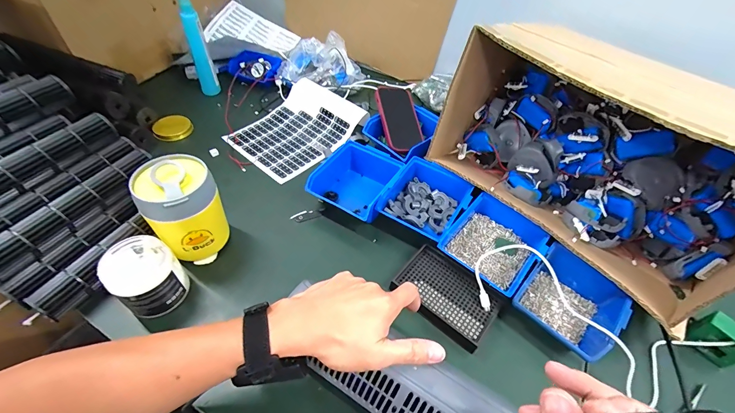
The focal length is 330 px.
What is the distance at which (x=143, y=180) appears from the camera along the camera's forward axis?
16.01 inches

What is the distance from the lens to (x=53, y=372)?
9.90 inches

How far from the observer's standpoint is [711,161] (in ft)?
1.526

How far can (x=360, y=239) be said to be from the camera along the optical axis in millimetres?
533

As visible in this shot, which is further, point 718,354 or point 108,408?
point 718,354

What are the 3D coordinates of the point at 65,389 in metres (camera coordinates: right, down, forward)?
(-0.223, 0.136, 0.243)

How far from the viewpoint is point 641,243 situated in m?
0.514

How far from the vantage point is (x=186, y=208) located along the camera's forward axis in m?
0.402

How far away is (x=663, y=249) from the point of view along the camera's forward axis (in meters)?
0.495

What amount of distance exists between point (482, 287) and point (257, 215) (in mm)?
373

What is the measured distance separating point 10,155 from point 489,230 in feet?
2.222

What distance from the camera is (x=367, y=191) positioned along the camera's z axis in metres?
0.601

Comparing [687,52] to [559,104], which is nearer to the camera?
[559,104]

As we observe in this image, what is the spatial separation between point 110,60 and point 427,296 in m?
0.916

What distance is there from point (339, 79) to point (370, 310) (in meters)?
0.644

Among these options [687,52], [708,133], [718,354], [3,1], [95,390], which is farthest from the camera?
[687,52]

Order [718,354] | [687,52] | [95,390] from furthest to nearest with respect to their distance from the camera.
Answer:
[687,52] → [718,354] → [95,390]

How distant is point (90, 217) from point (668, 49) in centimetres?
120.7

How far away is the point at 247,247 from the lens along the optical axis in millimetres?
527

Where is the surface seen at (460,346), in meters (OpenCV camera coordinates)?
(0.119, 0.181, 0.423)

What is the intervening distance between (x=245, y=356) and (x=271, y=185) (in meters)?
0.362

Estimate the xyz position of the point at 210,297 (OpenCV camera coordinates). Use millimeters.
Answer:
(-223, 129, 464)

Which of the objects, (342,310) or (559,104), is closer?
(342,310)
